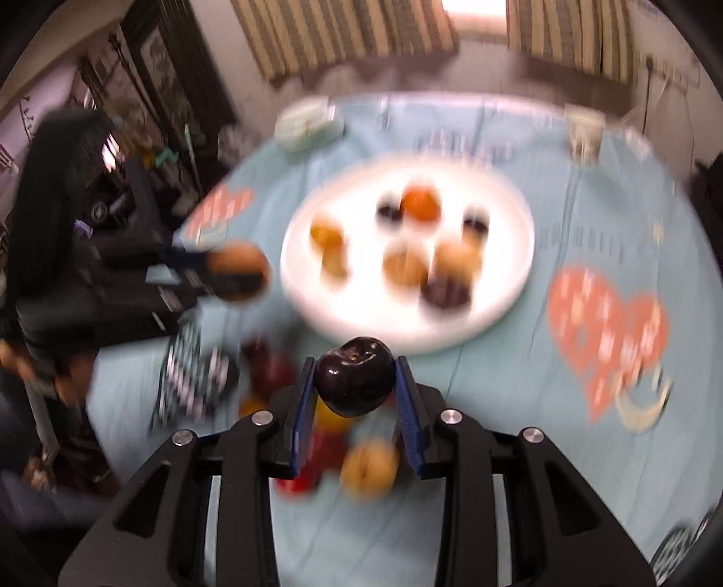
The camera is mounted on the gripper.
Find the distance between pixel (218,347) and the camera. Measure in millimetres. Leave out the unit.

269

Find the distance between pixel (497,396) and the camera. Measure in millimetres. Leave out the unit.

179

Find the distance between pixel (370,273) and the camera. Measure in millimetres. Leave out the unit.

271

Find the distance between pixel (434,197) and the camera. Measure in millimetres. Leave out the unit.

260

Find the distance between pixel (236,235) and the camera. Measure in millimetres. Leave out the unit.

375

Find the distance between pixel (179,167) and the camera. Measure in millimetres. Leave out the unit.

1464

